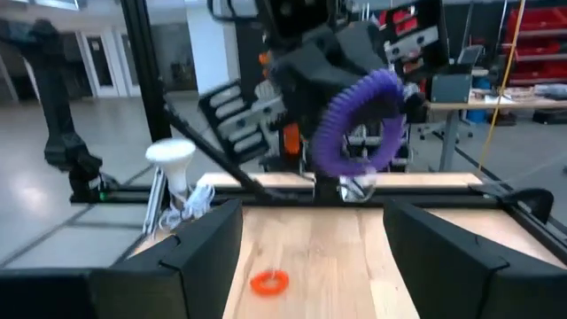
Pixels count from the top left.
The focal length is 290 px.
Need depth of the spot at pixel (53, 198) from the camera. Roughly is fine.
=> Maybe 103 inches.
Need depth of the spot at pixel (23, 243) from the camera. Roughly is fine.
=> Maybe 79 inches.
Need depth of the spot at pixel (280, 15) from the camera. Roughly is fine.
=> Maybe 8 inches.
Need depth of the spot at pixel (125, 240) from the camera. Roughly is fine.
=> Maybe 77 inches.
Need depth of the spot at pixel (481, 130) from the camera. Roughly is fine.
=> Maybe 147 inches.
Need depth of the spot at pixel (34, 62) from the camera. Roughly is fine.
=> Maybe 22 inches.
